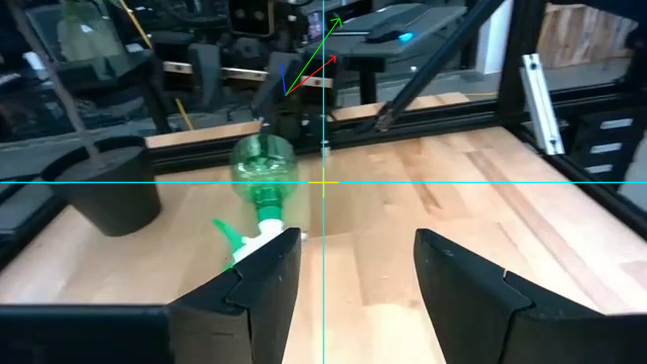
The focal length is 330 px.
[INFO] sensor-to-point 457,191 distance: 417 mm
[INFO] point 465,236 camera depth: 352 mm
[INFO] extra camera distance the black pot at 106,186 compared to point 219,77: 76 mm
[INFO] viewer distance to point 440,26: 970 mm
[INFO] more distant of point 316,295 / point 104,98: point 104,98
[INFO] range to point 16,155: 2851 mm
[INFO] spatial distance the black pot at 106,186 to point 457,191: 425 mm
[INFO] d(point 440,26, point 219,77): 882 mm
